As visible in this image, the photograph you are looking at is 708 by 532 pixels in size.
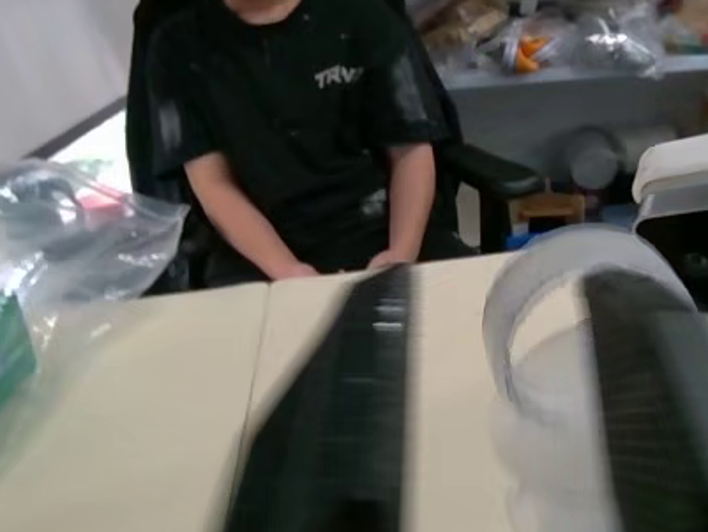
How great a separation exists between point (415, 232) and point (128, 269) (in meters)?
0.569

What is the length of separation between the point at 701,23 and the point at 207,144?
3.456ft

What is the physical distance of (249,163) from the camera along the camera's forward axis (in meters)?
1.030

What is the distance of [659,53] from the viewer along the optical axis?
4.549ft

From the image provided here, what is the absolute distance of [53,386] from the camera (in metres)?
0.512

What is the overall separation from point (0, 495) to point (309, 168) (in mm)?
678

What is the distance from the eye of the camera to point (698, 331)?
74 mm

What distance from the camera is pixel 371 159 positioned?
3.469 ft

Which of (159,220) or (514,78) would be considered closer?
(159,220)

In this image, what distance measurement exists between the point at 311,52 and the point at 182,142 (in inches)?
9.03

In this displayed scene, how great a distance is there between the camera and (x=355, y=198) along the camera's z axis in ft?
3.460

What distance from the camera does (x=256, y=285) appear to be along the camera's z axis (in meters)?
0.621

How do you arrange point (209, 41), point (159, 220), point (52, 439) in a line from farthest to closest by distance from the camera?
point (209, 41) → point (159, 220) → point (52, 439)

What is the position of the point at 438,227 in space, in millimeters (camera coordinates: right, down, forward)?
(144, -66, 1178)

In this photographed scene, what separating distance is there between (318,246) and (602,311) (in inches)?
38.75

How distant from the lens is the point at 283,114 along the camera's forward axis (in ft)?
3.316

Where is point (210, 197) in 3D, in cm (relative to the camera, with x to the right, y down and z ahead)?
(-20.3, -10.0, 102.6)

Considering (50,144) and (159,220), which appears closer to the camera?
(159,220)

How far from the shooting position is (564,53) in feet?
4.563

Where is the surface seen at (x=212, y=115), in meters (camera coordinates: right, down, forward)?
(-0.204, -0.219, 1.032)

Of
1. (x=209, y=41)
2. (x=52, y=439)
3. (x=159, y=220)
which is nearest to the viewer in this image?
(x=52, y=439)

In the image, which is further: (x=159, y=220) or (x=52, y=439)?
(x=159, y=220)

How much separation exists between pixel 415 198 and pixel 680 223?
0.896 m
